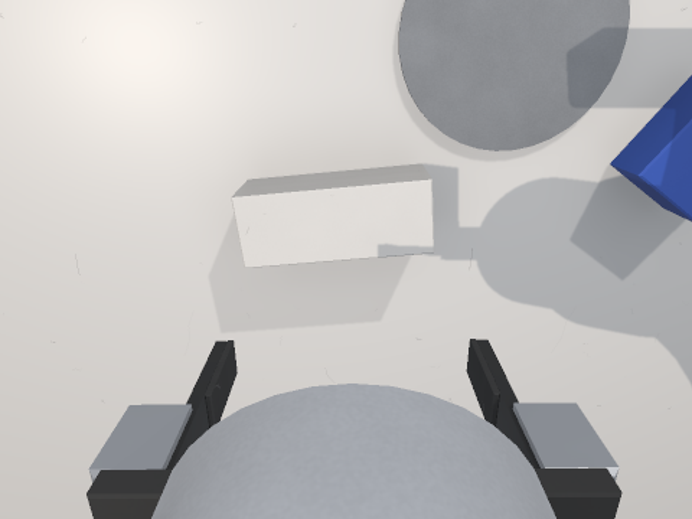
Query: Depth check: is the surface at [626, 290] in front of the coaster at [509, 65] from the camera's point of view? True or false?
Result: false
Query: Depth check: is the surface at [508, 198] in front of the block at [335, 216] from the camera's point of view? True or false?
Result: false
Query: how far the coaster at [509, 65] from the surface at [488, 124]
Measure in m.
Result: 0.027 m
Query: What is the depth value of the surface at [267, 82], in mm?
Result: 225 mm
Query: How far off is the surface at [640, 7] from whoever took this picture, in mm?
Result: 210 mm
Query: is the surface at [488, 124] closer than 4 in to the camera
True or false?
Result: false
